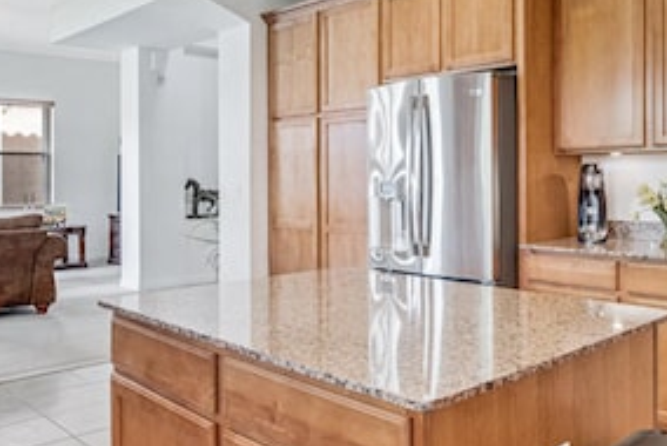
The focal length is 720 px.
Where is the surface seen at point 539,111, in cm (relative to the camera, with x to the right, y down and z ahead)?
(108, -59, 366)

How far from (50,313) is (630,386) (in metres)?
6.12

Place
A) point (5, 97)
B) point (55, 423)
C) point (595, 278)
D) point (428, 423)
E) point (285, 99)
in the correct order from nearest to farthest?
point (428, 423) → point (595, 278) → point (55, 423) → point (285, 99) → point (5, 97)

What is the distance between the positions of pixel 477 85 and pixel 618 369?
7.33ft

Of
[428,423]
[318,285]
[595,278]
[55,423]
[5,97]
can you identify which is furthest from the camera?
[5,97]

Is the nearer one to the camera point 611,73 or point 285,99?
point 611,73

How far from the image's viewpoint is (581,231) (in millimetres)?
3780

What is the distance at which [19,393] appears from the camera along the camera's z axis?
14.6ft

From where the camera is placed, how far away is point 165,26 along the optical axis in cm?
694

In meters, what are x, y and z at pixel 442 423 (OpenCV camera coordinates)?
(0.19, 0.35, 1.26)

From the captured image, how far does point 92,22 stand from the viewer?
6.89 m

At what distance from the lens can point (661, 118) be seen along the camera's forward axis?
131 inches

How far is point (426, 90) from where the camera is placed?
153 inches

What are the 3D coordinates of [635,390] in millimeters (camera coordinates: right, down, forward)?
(757, 417, 1762)

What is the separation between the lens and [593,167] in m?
3.74

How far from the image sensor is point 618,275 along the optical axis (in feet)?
10.6

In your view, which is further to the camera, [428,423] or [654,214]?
[654,214]

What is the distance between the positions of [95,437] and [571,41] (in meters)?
3.15

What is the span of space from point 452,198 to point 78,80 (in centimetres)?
815

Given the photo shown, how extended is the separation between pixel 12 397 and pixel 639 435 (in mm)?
3766

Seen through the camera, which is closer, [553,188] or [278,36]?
[553,188]

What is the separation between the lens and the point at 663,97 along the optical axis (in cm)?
331

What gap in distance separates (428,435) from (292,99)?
4023 millimetres
